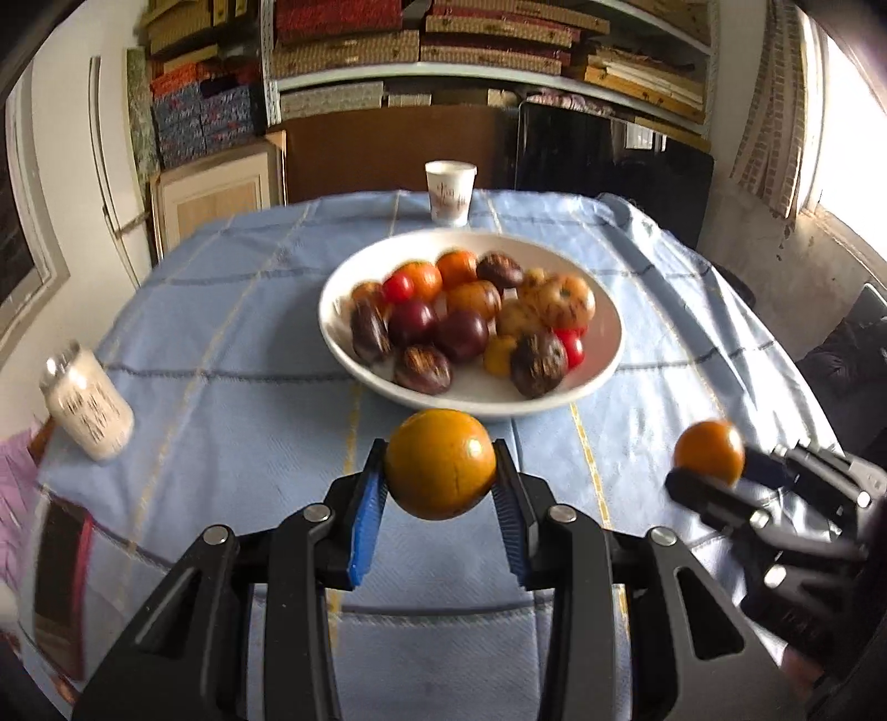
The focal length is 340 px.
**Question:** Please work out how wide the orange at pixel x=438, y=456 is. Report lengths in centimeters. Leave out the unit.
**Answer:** 3.5

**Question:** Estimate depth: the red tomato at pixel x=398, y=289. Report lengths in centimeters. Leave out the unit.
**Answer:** 25.7

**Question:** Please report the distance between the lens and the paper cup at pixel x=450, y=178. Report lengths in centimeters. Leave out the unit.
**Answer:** 41.4

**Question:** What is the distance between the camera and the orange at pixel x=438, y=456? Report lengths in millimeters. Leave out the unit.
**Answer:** 98

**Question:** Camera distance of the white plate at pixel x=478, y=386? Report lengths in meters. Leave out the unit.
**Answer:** 0.241

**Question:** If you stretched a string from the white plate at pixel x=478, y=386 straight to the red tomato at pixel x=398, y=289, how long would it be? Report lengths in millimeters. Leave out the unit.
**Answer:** 96

